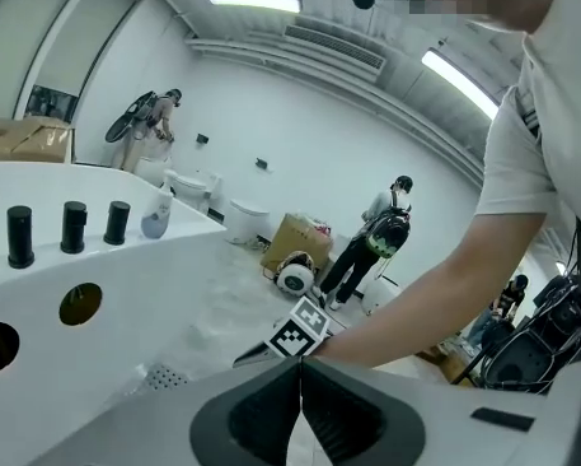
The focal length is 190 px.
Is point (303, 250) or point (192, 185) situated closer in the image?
point (303, 250)

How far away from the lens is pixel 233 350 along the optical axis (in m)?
0.855

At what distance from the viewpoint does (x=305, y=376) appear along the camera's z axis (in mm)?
86

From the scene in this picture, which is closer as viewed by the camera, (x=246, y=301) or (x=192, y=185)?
(x=246, y=301)

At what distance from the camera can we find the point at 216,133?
2.840 metres

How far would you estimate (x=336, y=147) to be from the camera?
262.3 centimetres

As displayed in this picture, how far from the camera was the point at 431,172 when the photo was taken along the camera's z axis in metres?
2.450

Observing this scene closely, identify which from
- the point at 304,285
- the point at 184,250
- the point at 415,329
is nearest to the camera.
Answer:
the point at 415,329

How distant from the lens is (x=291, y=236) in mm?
2026

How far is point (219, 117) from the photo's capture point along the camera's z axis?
2.806 metres

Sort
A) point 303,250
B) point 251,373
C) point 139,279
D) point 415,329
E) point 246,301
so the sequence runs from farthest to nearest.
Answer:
point 303,250, point 246,301, point 139,279, point 415,329, point 251,373

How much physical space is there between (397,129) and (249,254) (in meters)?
2.679

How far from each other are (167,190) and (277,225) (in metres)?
2.446

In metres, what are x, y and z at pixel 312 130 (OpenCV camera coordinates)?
(0.295, -1.468, 2.647)

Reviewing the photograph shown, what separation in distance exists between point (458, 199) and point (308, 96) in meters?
2.709

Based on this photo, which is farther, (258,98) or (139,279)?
(258,98)

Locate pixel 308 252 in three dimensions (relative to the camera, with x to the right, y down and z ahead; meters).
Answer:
(0.184, 0.202, 1.986)

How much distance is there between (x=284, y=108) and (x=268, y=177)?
105.0 centimetres

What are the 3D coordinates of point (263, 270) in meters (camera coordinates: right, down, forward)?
(-0.285, 0.393, 1.998)

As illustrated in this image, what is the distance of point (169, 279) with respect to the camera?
1.797ft

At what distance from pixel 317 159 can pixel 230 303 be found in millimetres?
2236

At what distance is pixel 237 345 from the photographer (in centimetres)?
90.2

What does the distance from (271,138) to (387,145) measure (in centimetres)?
164.4
